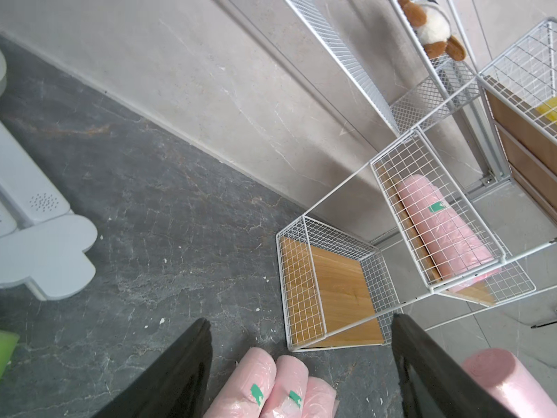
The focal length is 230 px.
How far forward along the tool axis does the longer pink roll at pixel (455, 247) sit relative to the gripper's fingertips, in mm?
About 144 millimetres
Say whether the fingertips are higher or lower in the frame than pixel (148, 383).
Higher
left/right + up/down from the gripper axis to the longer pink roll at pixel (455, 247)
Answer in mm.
167 millimetres to the right and 70 millimetres down
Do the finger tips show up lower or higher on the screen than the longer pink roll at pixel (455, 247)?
Lower
